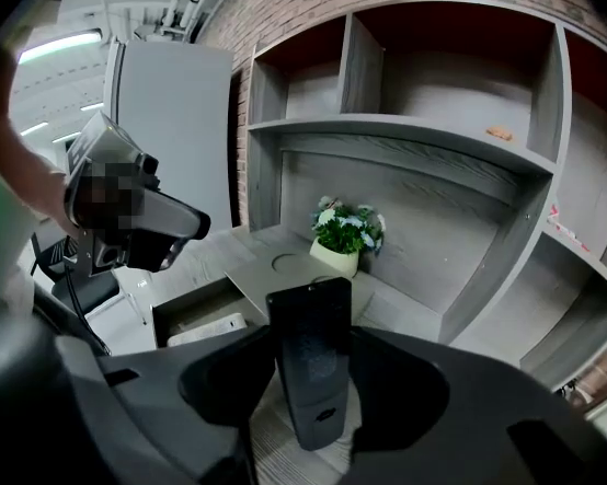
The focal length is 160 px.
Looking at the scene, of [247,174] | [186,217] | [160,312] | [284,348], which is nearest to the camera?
[284,348]

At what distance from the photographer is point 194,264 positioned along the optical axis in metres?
0.395

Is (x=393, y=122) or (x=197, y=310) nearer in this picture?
(x=393, y=122)

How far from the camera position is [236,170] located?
0.869m

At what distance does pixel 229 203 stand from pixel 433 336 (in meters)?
1.005

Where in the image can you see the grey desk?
[285, 457]

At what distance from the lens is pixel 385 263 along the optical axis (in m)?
0.385

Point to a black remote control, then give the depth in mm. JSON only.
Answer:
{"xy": [308, 313], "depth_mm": 91}

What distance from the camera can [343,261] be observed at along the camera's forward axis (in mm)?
358

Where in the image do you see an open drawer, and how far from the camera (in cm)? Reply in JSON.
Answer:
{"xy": [191, 300], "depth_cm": 27.4}

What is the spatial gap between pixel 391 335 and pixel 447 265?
324mm

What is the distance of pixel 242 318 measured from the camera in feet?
0.840

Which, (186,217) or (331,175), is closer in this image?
(186,217)

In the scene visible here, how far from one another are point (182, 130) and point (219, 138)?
0.178 meters

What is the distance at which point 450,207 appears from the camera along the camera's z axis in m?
0.245

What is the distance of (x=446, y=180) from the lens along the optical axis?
237mm

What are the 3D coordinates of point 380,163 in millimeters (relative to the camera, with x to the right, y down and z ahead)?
(166, -173, 322)

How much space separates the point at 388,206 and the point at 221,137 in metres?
0.808

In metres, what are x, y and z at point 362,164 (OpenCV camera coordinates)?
(0.135, -0.182, 0.354)

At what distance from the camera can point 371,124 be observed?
209mm
